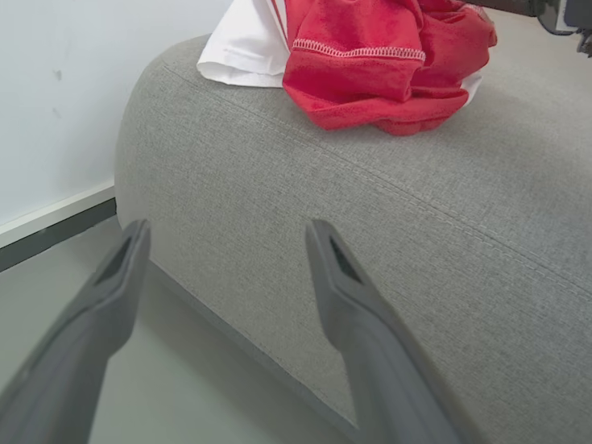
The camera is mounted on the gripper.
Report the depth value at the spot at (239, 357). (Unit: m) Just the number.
0.498
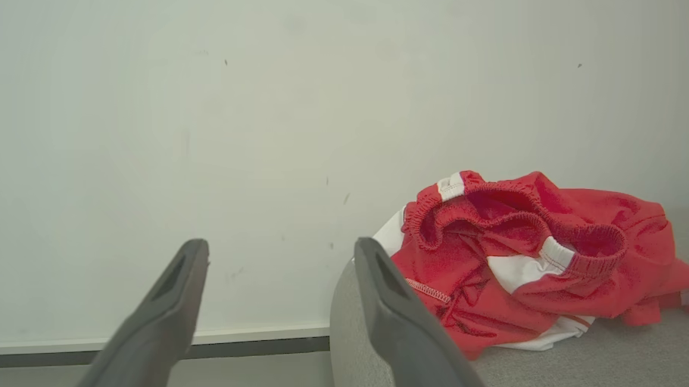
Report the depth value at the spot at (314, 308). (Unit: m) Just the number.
0.728
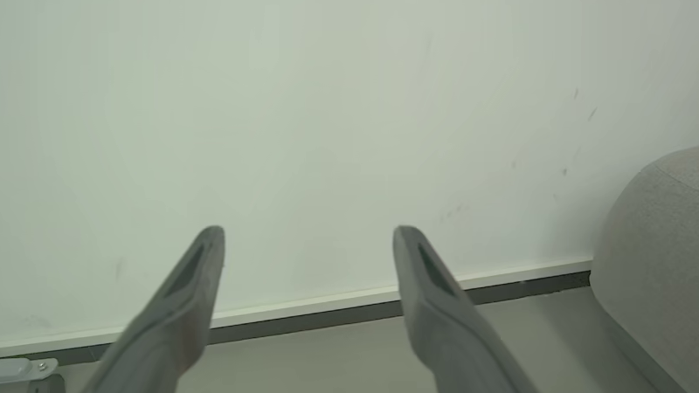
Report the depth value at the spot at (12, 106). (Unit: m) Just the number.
0.530
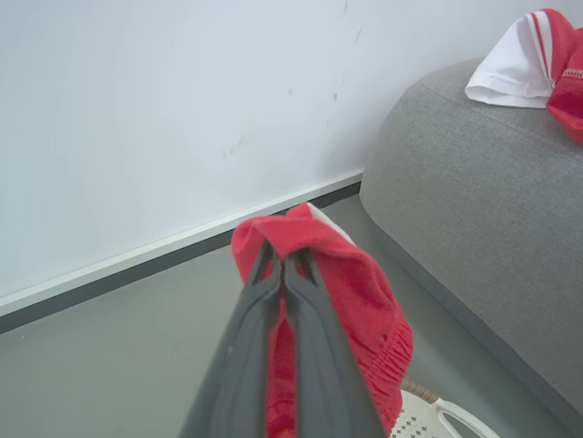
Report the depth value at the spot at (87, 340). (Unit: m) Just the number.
0.413
